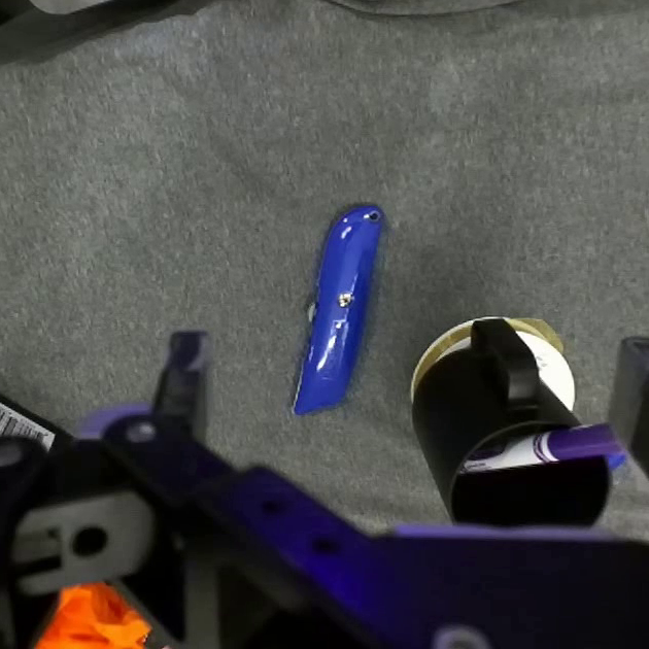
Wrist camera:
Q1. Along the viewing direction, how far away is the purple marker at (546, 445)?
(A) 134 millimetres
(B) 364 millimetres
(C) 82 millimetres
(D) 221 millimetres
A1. B

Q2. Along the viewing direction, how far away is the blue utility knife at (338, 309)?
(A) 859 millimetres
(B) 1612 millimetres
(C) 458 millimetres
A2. C

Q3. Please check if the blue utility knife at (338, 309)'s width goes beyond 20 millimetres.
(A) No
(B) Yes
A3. B

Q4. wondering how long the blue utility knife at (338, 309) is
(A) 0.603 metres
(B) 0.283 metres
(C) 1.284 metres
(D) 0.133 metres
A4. D

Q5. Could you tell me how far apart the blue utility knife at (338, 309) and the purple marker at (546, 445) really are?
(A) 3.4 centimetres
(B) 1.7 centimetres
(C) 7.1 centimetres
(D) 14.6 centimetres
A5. D

